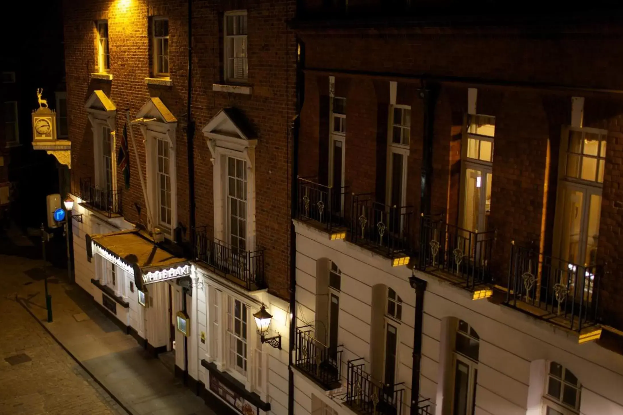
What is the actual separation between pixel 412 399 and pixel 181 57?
1030 cm

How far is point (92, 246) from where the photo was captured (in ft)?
72.7

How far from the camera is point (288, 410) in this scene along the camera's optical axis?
15310 mm

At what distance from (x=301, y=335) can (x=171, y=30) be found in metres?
8.56

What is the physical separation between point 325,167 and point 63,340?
39.9ft

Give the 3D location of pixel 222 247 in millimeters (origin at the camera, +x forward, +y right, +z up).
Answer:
(16801, -2075, -943)

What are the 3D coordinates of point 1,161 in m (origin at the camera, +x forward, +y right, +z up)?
(33.74, -14.60, 2.17)

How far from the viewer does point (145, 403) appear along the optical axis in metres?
18.3

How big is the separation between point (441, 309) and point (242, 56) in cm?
766

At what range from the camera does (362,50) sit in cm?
1204

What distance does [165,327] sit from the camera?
819 inches

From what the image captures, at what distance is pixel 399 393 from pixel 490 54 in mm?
5763

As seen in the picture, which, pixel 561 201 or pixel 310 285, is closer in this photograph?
pixel 561 201

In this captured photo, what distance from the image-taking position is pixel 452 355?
36.6 feet

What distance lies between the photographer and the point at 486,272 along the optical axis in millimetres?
10198

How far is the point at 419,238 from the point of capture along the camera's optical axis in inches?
442

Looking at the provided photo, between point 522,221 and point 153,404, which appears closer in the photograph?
point 522,221

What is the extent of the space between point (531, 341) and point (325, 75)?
238 inches

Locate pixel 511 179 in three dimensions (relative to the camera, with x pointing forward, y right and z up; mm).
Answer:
(9725, 2678, 382)

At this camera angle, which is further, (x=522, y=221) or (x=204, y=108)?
(x=204, y=108)

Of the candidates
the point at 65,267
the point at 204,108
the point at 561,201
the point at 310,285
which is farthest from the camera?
the point at 65,267

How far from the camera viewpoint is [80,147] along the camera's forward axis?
78.6 feet

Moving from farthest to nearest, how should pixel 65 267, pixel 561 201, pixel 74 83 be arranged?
pixel 65 267, pixel 74 83, pixel 561 201
